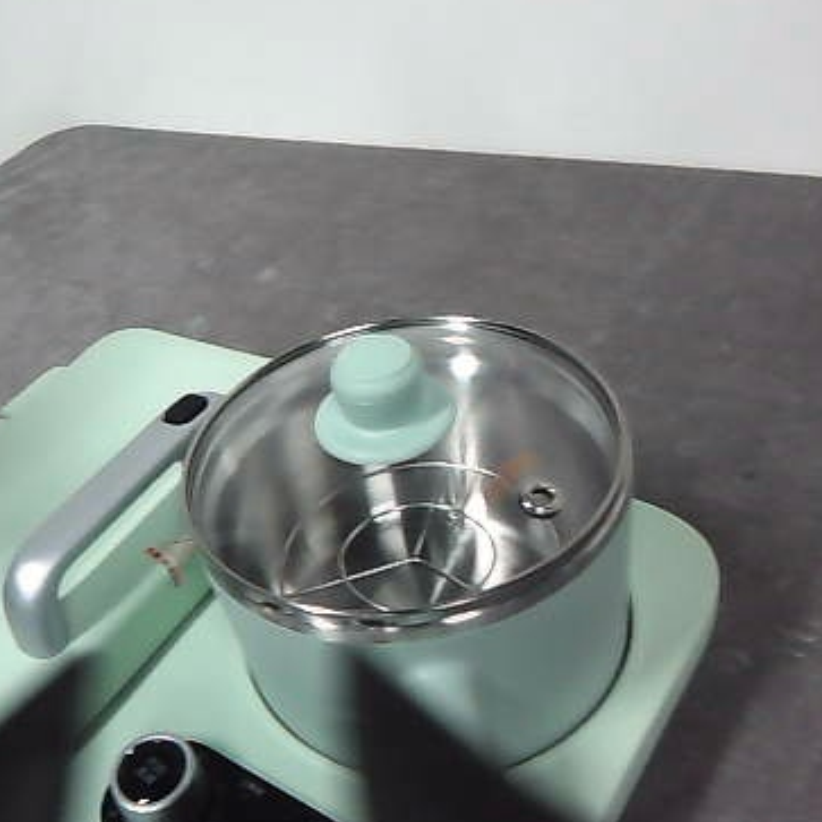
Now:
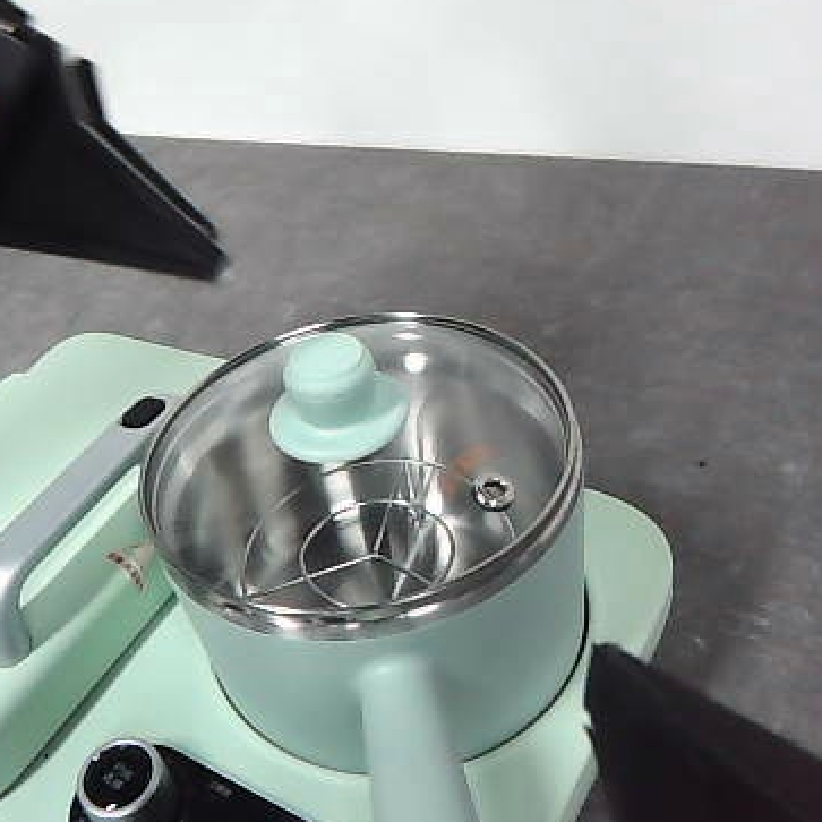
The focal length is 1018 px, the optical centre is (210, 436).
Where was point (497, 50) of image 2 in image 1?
[549, 53]
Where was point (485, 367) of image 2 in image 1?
[535, 373]
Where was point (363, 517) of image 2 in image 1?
[404, 520]
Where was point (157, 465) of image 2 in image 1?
[199, 462]
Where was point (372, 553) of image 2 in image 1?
[412, 557]
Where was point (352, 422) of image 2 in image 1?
[397, 424]
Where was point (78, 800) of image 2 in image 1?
[110, 793]
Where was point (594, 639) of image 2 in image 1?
[637, 654]
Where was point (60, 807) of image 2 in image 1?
[92, 799]
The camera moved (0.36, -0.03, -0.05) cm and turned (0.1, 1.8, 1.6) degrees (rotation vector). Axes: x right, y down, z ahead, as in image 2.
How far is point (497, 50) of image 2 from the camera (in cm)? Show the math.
In image 1: (549, 53)
Lens distortion: small
Without the rotation = (549, 53) rotated by (-0.1, -1.8, -1.6) degrees = (503, 50)
Disparity in x = 503 - 497 = 6 px, too small to triangulate
Depth ~ 74.9 cm
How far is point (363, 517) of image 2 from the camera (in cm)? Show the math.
In image 1: (404, 520)
Lens distortion: small
Without the rotation = (404, 520) rotated by (-0.1, -1.8, -1.6) degrees = (373, 516)
Disparity in x = 373 - 363 = 10 px
Pixels from centre = 373 - 210 = 163 px
Depth = (focal length * move right - pixels from centre * move ahead) / disparity = (1018 * 0.36 - 163 * (-0.05)) / 10 = (366.48 - (-8.15)) / 10 = 374.63 / 10 = 37.5 cm
